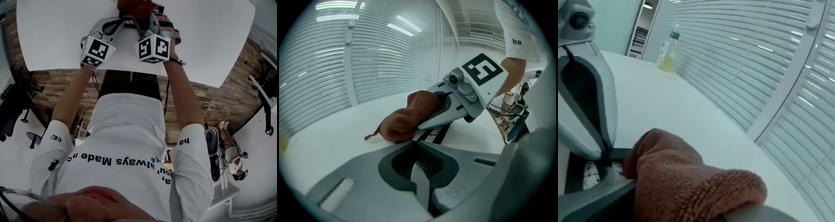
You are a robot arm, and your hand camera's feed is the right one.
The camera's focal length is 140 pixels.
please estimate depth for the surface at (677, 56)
76.5 centimetres.

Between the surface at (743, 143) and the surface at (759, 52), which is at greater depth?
The surface at (759, 52).

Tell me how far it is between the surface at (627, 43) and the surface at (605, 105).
206.3 centimetres.

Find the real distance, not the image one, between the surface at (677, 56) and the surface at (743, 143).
60.7 centimetres.

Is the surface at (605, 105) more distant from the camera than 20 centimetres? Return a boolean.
False

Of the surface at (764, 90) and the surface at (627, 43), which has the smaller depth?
The surface at (764, 90).

